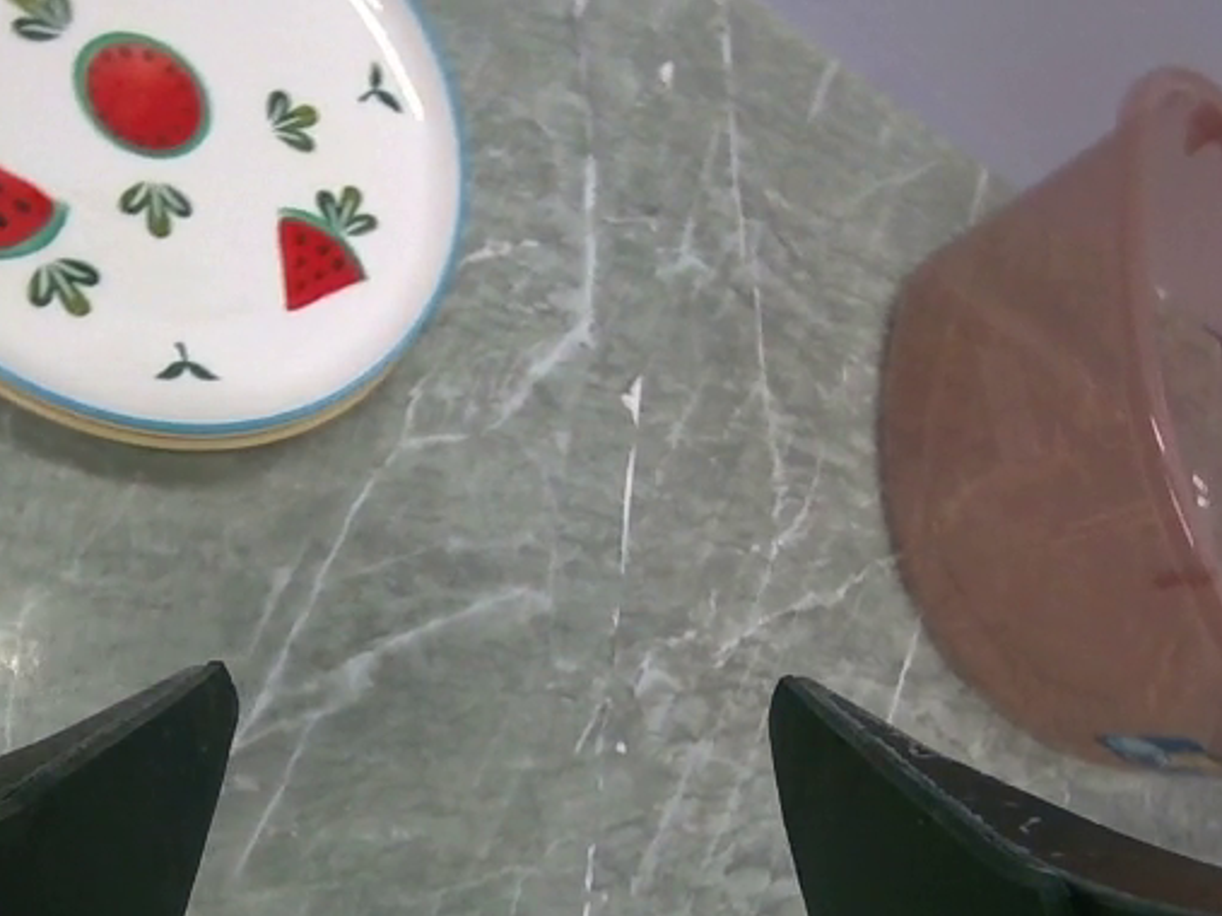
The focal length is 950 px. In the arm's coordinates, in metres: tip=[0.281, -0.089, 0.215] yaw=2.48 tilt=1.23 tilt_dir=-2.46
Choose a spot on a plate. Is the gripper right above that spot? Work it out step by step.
Plate: at (165, 213)
Where the gripper would land: (196, 771)
Gap right in the picture ≈ -0.041 m
Gap up in the picture ≈ 0.172 m
Picture right, in the arm's axes = (cos(yaw), sin(yaw)) = (cos(2.48), sin(2.48)) = (-0.789, 0.614)
Picture up, in the arm's axes = (-sin(yaw), cos(yaw)) = (-0.614, -0.789)
Move = gap right × picture right + gap up × picture up = -0.041 × (-0.789, 0.614) + 0.172 × (-0.614, -0.789) = (-0.073, -0.161) m
Goal = tip + move = (0.281, -0.089) + (-0.073, -0.161) = (0.208, -0.250) m
Length of the move = √((-0.073)² + (-0.161)²) = 0.177 m
Lined up (within 0.02 m)? 0.177 ≥ 0.02, so no
